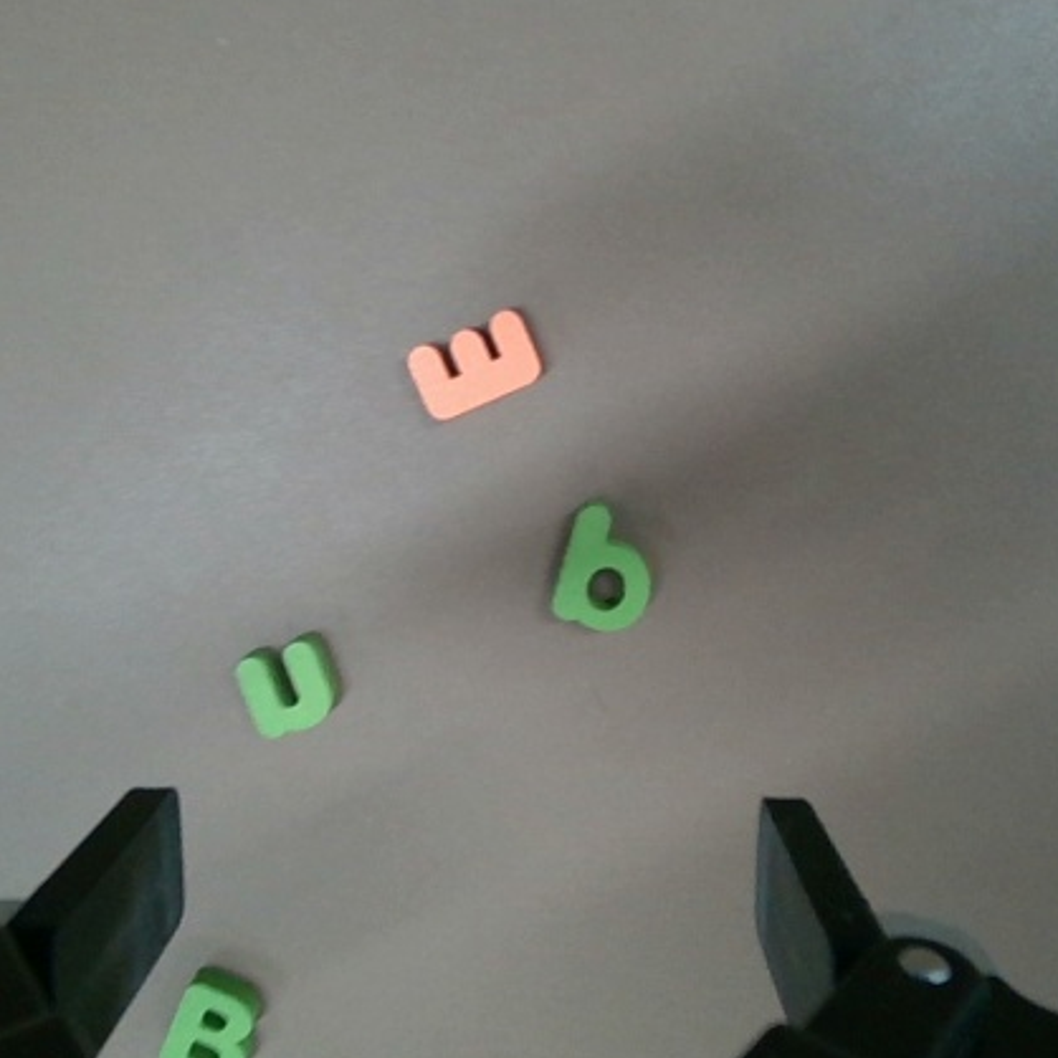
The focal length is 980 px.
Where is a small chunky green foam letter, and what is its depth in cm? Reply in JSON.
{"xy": [606, 583], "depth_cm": 27.1}
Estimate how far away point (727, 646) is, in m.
0.27
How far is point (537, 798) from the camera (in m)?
0.28
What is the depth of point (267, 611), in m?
0.28
